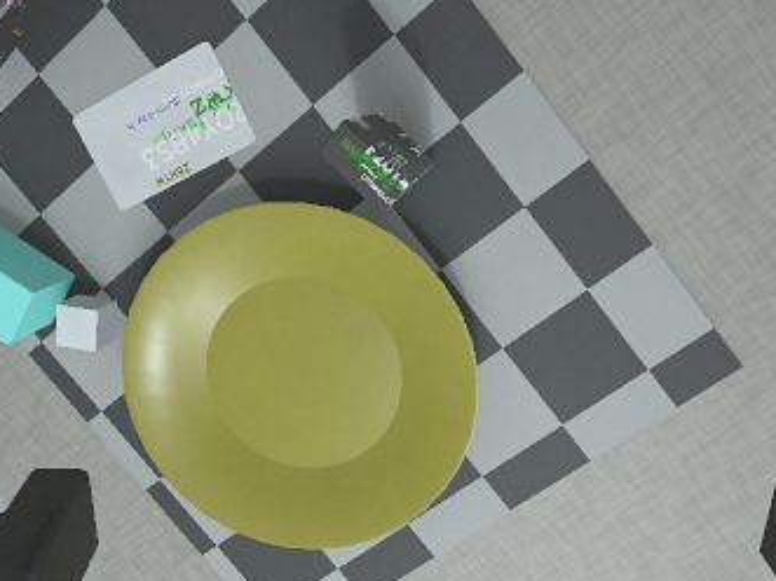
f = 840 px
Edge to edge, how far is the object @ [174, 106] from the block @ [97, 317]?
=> 5.1 cm
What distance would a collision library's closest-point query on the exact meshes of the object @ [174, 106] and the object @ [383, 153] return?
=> 5.5 cm
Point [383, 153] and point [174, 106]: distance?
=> 15.4 cm
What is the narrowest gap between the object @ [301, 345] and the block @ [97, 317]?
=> 1.4 cm
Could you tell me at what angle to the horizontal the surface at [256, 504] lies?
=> 24 degrees
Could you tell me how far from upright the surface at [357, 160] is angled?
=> 90 degrees
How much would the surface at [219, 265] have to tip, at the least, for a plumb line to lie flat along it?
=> 66 degrees
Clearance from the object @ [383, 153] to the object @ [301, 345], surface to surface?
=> 2.2 cm
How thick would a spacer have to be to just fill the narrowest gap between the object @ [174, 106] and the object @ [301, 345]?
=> 3.2 cm
